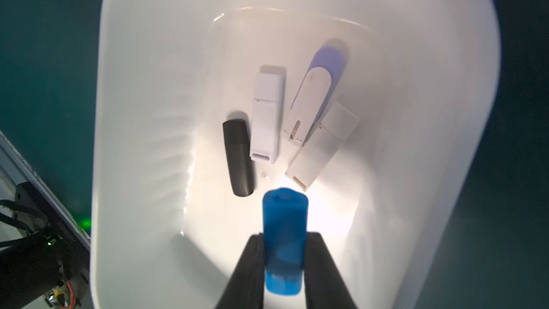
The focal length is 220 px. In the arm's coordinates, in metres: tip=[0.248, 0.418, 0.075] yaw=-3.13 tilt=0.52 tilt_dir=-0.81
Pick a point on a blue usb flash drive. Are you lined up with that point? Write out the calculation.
Blue usb flash drive: at (285, 227)
Going straight down, the gripper lands at: (276, 252)
Error right in the image ~ 0.006 m
Error up in the image ~ 0.016 m
Image right, in the arm's axes = (cos(yaw), sin(yaw)) = (cos(-3.13), sin(-3.13)) = (-1.000, -0.012)
Image up, in the arm's axes = (-sin(yaw), cos(yaw)) = (0.012, -1.000)
Move = error right * image right + error up * image up = 0.006 * (-1.000, -0.012) + 0.016 * (0.012, -1.000) = (-0.006, -0.016) m
Goal = tip + move = (0.248, 0.418) + (-0.006, -0.016) = (0.242, 0.402) m
Length of the move = sqrt((-0.006)**2 + (-0.016)**2) = 0.017 m
Lined up (within 0.02 m)? 0.017 < 0.02, so yes
